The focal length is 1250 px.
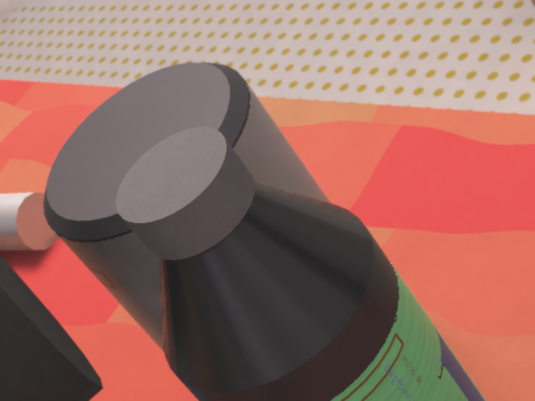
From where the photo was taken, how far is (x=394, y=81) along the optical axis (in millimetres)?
1851

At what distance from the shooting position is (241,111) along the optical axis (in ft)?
1.188

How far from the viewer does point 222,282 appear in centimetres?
28.5

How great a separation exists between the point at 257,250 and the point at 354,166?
0.720ft

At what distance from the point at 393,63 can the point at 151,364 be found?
145.0 centimetres

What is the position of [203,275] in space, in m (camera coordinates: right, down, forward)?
(-0.015, 0.017, 0.286)

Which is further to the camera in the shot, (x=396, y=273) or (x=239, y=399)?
(x=396, y=273)

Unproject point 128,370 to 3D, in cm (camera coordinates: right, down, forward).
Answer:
(-5.4, 6.6, 48.4)

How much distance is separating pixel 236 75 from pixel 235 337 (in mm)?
114

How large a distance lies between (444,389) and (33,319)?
107 millimetres

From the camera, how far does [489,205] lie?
0.444 meters

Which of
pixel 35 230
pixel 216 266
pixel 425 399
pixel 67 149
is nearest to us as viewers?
pixel 216 266

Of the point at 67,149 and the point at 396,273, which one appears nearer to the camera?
the point at 396,273

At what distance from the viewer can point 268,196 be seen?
29.4cm

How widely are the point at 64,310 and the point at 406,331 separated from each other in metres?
0.260

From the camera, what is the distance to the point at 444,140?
18.98 inches

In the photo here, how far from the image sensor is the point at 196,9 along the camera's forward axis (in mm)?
2344

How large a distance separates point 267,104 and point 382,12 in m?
1.470

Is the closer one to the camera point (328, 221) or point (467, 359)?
point (328, 221)

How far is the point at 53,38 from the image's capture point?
2.586m

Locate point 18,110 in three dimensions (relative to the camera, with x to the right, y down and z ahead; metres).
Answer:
(-0.138, -0.050, 0.693)

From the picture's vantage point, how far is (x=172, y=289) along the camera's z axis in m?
0.294

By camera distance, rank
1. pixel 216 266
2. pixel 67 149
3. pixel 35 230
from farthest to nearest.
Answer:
1. pixel 35 230
2. pixel 67 149
3. pixel 216 266
